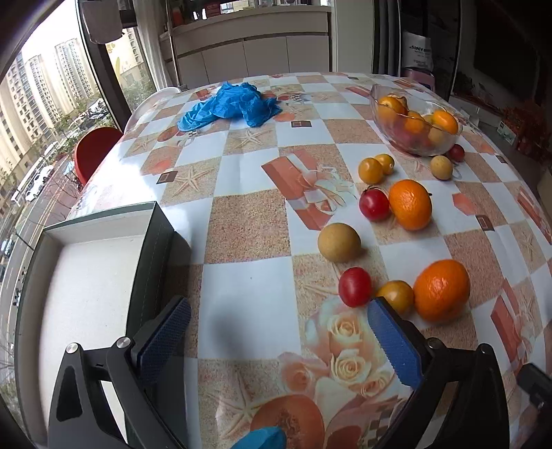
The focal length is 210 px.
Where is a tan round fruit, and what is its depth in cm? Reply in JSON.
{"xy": [338, 239], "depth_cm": 12.0}
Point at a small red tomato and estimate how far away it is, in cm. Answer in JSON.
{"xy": [355, 283], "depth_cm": 10.6}
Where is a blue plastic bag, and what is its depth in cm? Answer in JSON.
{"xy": [242, 100], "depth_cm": 25.4}
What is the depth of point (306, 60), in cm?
107.3
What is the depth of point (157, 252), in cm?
13.1
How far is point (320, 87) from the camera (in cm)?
33.5
